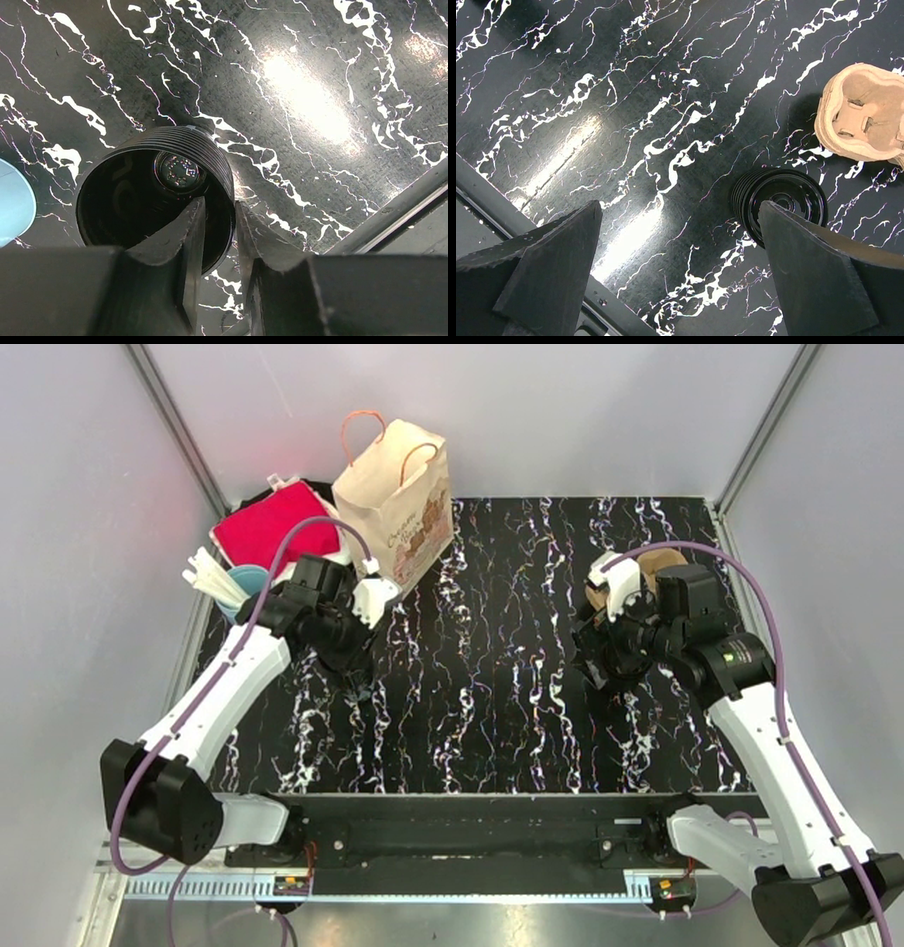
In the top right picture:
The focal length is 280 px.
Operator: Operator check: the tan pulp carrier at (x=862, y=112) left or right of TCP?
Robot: right
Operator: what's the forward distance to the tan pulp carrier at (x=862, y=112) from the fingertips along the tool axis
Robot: approx. 20.9 centimetres
